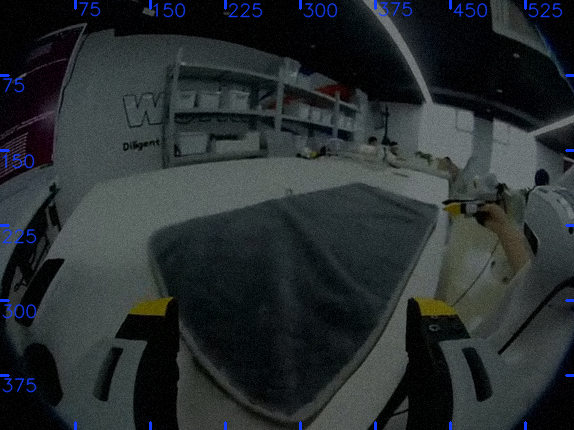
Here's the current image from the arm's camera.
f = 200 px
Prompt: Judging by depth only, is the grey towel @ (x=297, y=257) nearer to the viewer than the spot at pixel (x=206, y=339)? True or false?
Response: false

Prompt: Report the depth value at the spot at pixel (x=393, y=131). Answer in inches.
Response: 206.3 inches

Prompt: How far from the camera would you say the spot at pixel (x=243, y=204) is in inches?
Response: 17.2 inches

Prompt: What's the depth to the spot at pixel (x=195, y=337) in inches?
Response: 5.1 inches

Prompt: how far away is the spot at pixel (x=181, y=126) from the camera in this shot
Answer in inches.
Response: 88.3 inches

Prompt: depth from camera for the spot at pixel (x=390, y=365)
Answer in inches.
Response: 4.3 inches

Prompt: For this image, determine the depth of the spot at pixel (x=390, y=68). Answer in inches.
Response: 121.4 inches

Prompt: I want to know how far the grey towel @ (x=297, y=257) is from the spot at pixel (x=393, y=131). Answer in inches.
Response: 259.5 inches

